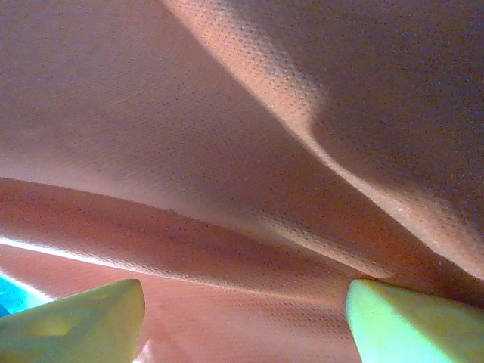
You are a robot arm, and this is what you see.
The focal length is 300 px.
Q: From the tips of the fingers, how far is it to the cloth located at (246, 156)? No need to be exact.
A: Approx. 4 centimeters.
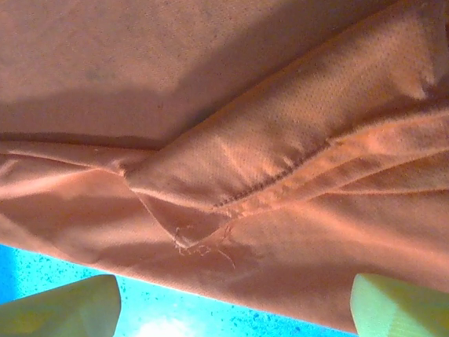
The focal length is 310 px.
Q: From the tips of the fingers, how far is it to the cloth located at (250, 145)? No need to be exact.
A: Approx. 6 centimeters.
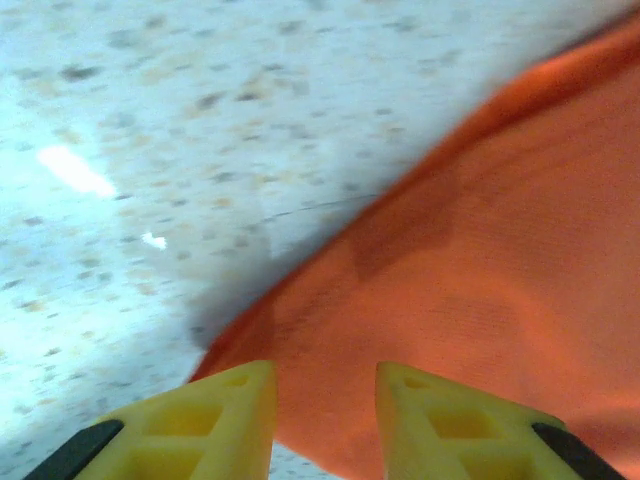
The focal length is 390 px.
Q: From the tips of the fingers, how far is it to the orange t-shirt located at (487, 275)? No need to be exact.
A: Approx. 6 centimeters.
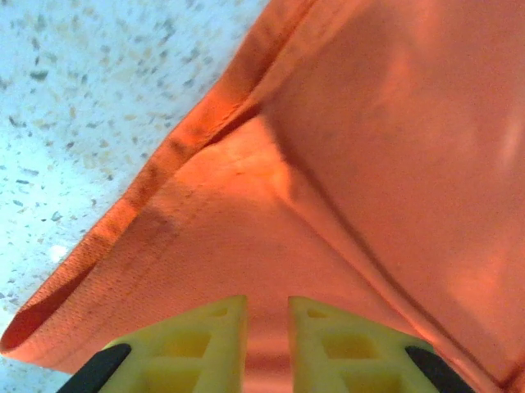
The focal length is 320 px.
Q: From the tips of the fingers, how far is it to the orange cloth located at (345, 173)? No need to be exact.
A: Approx. 8 centimeters.
